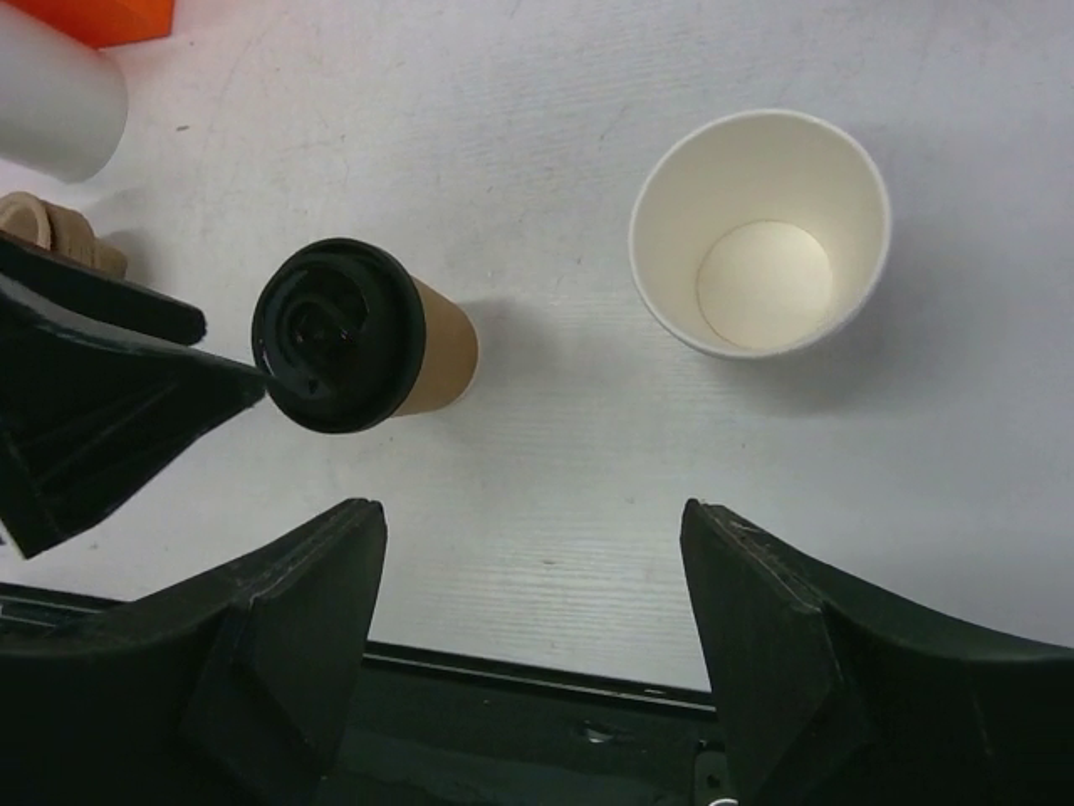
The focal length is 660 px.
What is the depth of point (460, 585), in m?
0.378
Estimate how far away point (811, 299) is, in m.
0.298
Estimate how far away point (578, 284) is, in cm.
36.1
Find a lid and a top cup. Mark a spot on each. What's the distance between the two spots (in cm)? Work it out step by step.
Lid: at (338, 336), depth: about 28.4 cm
Top cup: at (762, 219), depth: about 30.3 cm
Gap across the image: about 19.7 cm
Depth gap = 30.3 - 28.4 = 1.9 cm
Total distance = sqrt(gap across the image^2 + depth gap^2) = sqrt(19.7^2 + 1.9^2) = 19.8 cm
